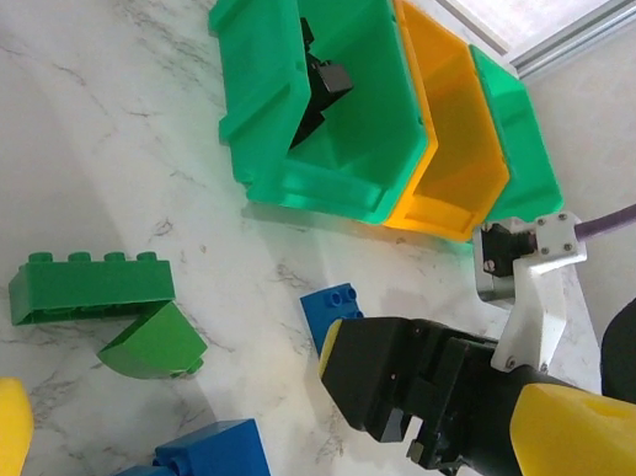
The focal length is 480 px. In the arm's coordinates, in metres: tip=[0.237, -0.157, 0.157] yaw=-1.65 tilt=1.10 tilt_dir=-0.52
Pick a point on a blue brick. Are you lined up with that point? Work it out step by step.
Blue brick: pixel (220, 464)
Where the gripper would land if lowered vertically: (45, 437)
Offset right in the image ~ 0.067 m
Offset up in the image ~ -0.009 m
Image right, in the arm's axes = (cos(yaw), sin(yaw)) = (cos(-1.65), sin(-1.65)) = (-0.079, -0.997)
Image up, in the arm's axes = (-sin(yaw), cos(yaw)) = (0.997, -0.079)
Move = offset right * image right + offset up * image up = 0.067 * (-0.079, -0.997) + (-0.009) * (0.997, -0.079) = (-0.014, -0.066) m
New position = tip + move = (0.237, -0.157) + (-0.014, -0.066) = (0.223, -0.223) m
Distance to move = sqrt((-0.014)**2 + (-0.066)**2) = 0.067 m
Lined up (within 0.02 m)? 0.067 >= 0.02, so no
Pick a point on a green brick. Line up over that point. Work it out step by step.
Green brick: pixel (78, 288)
Where the gripper would land if lowered vertically: (45, 437)
Offset right in the image ~ -0.006 m (measured parallel to the ground, though from here the point appears right of the landing spot)
Offset up in the image ~ 0.056 m
Image right, in the arm's axes = (cos(yaw), sin(yaw)) = (cos(-1.65), sin(-1.65)) = (-0.079, -0.997)
Image up, in the arm's axes = (-sin(yaw), cos(yaw)) = (0.997, -0.079)
Move = offset right * image right + offset up * image up = -0.006 * (-0.079, -0.997) + 0.056 * (0.997, -0.079) = (0.056, 0.002) m
New position = tip + move = (0.237, -0.157) + (0.056, 0.002) = (0.293, -0.155) m
Distance to move = sqrt(0.056**2 + 0.002**2) = 0.056 m
Lined up already (within 0.02 m)? 0.056 >= 0.02, so no
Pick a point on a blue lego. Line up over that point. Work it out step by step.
Blue lego: pixel (332, 304)
Where the gripper would land if lowered vertically: (45, 437)
Offset right in the image ~ 0.150 m
Offset up in the image ~ 0.085 m
Image right, in the arm's axes = (cos(yaw), sin(yaw)) = (cos(-1.65), sin(-1.65)) = (-0.079, -0.997)
Image up, in the arm's axes = (-sin(yaw), cos(yaw)) = (0.997, -0.079)
Move = offset right * image right + offset up * image up = 0.150 * (-0.079, -0.997) + 0.085 * (0.997, -0.079) = (0.073, -0.156) m
New position = tip + move = (0.237, -0.157) + (0.073, -0.156) = (0.310, -0.313) m
Distance to move = sqrt(0.073**2 + (-0.156)**2) = 0.172 m
Lined up already (within 0.02 m)? 0.172 >= 0.02, so no
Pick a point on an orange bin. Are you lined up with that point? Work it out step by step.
Orange bin: pixel (458, 181)
Where the gripper would land if lowered vertically: (45, 437)
Offset right in the image ~ 0.296 m
Offset up in the image ~ 0.227 m
Image right, in the arm's axes = (cos(yaw), sin(yaw)) = (cos(-1.65), sin(-1.65)) = (-0.079, -0.997)
Image up, in the arm's axes = (-sin(yaw), cos(yaw)) = (0.997, -0.079)
Move = offset right * image right + offset up * image up = 0.296 * (-0.079, -0.997) + 0.227 * (0.997, -0.079) = (0.203, -0.313) m
New position = tip + move = (0.237, -0.157) + (0.203, -0.313) = (0.440, -0.470) m
Distance to move = sqrt(0.203**2 + (-0.313)**2) = 0.373 m
Lined up (within 0.02 m)? 0.373 >= 0.02, so no
